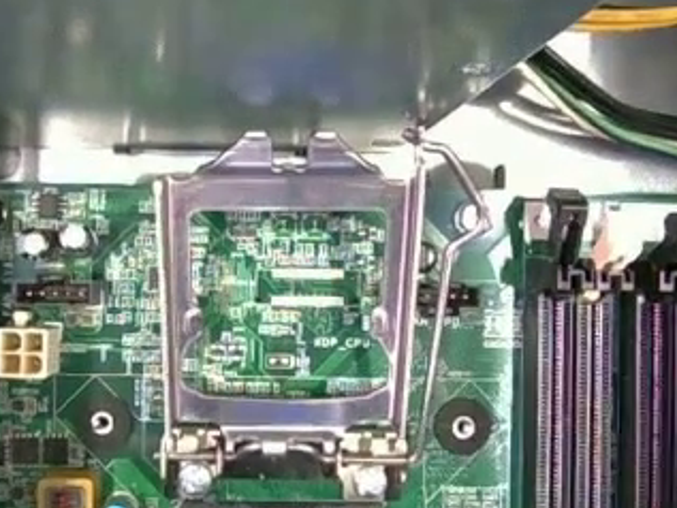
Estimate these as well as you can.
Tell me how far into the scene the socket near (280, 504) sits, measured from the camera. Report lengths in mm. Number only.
169
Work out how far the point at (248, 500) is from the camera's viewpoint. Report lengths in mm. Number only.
172
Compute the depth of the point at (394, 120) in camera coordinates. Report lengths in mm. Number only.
147
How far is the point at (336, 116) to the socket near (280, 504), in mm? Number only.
78
